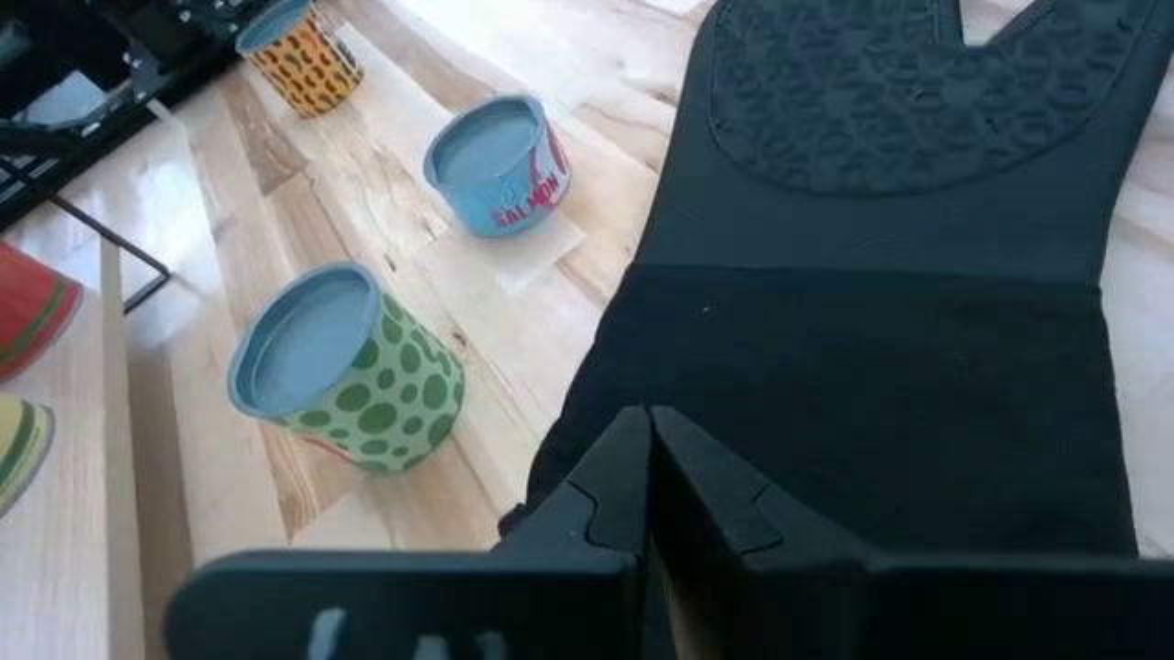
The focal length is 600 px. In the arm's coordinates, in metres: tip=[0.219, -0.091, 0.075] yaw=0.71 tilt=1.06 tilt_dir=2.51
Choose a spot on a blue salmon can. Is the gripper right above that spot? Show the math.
Blue salmon can: at (499, 162)
Going straight down, the gripper lands at: (729, 548)
Error right in the picture ≈ -0.080 m
Error up in the picture ≈ 0.188 m
Picture right, in the arm's axes = (cos(yaw), sin(yaw)) = (cos(0.71), sin(0.71)) = (0.758, 0.652)
Picture up, in the arm's axes = (-sin(yaw), cos(yaw)) = (-0.652, 0.758)
Move = error right * picture right + error up * picture up = -0.080 * (0.758, 0.652) + 0.188 * (-0.652, 0.758) = (-0.183, 0.090) m
Target = tip + move = (0.219, -0.091) + (-0.183, 0.090) = (0.036, -0.001) m
Length of the move = sqrt((-0.183)^2 + 0.090^2) = 0.204 m
Lined up (within 0.02 m)? 0.204 >= 0.02, so no
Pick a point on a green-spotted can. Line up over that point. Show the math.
Green-spotted can: at (349, 371)
Going straight down, the gripper lands at: (729, 548)
Error right in the picture ≈ -0.108 m
Error up in the picture ≈ 0.059 m
Picture right, in the arm's axes = (cos(yaw), sin(yaw)) = (cos(0.71), sin(0.71)) = (0.758, 0.652)
Picture up, in the arm's axes = (-sin(yaw), cos(yaw)) = (-0.652, 0.758)
Move = error right * picture right + error up * picture up = -0.108 * (0.758, 0.652) + 0.059 * (-0.652, 0.758) = (-0.120, -0.026) m
Target = tip + move = (0.219, -0.091) + (-0.120, -0.026) = (0.099, -0.117) m
Length of the move = sqrt((-0.120)^2 + (-0.026)^2) = 0.123 m
Already lined up (within 0.02 m)? 0.123 >= 0.02, so no
